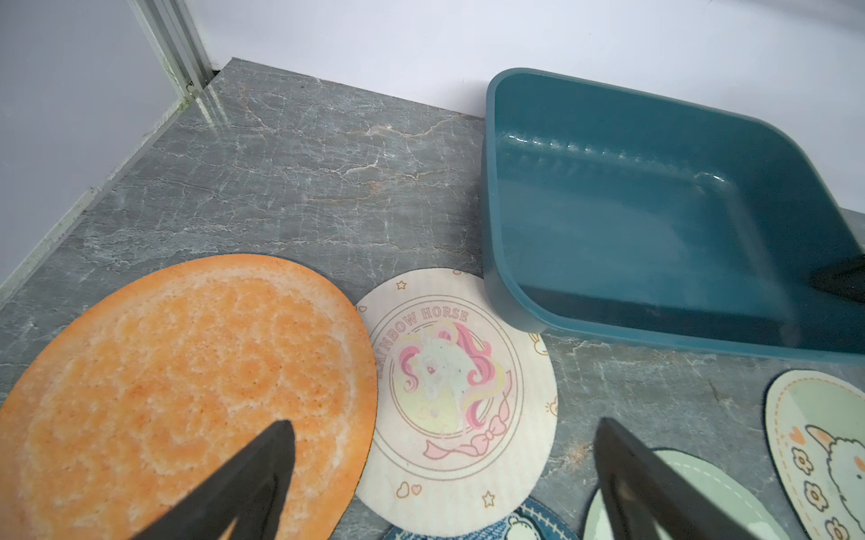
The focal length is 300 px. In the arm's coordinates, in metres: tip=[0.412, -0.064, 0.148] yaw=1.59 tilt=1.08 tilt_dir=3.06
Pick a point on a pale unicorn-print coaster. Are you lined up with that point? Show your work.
Pale unicorn-print coaster: at (448, 387)
Spot straight below the gripper: (399, 464)
Offset right in the image ≈ 0.035 m
Offset up in the image ≈ 0.046 m
Image right, in the arm's axes = (cos(yaw), sin(yaw)) = (cos(1.59), sin(1.59)) = (-0.019, 1.000)
Image up, in the arm's axes = (-sin(yaw), cos(yaw)) = (-1.000, -0.019)
Move = offset right × image right + offset up × image up = 0.035 × (-0.019, 1.000) + 0.046 × (-1.000, -0.019) = (-0.047, 0.034) m
New position = tip + move = (0.412, -0.064) + (-0.047, 0.034) = (0.365, -0.030) m
Length of the move = √((-0.047)² + 0.034²) = 0.058 m
Lined up (within 0.02 m)? 0.058 ≥ 0.02, so no
